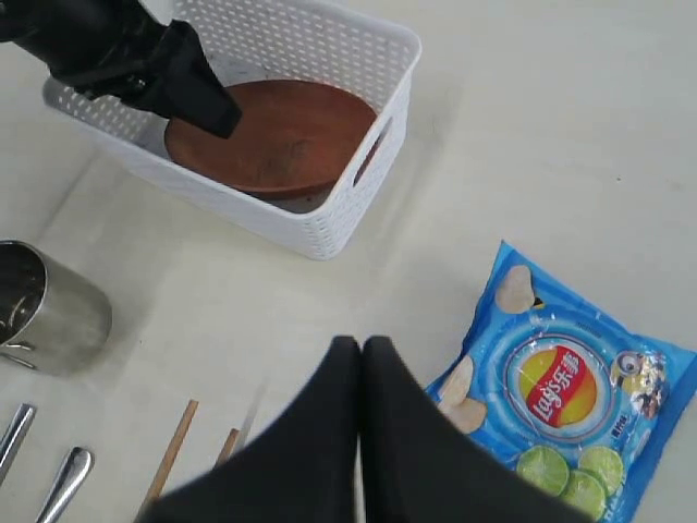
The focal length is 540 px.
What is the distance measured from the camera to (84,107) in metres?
0.378

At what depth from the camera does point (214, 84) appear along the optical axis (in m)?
0.338

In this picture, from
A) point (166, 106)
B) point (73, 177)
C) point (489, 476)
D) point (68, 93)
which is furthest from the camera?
point (73, 177)

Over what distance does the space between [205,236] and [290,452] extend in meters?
0.344

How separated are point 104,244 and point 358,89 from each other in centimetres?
22.4

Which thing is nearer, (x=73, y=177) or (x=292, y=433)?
(x=292, y=433)

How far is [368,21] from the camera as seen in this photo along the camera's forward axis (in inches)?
13.53

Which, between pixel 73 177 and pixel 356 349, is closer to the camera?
pixel 356 349

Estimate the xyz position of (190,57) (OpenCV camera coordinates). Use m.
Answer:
(-0.092, -0.106, 0.314)

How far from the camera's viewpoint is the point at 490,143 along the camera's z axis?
1.325 feet

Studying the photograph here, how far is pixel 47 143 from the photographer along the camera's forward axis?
0.453 meters

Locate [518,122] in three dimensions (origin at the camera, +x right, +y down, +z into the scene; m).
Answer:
(0.130, -0.089, 0.409)

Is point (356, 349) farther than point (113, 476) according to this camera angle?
No

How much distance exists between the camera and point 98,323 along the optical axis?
35.4 cm

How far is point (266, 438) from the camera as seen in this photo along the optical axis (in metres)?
0.074

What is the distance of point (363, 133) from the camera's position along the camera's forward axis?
38.4 centimetres

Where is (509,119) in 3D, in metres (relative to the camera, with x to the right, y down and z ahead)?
(0.123, -0.092, 0.411)

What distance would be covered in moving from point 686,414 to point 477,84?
26.9 centimetres

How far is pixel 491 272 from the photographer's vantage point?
1.085 ft

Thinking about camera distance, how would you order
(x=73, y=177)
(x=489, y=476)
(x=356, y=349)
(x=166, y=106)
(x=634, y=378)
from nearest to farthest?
(x=489, y=476) → (x=356, y=349) → (x=634, y=378) → (x=166, y=106) → (x=73, y=177)

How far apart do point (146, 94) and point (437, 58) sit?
0.790ft

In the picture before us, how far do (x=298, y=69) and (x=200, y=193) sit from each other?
0.441 feet

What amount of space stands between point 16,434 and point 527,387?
321mm
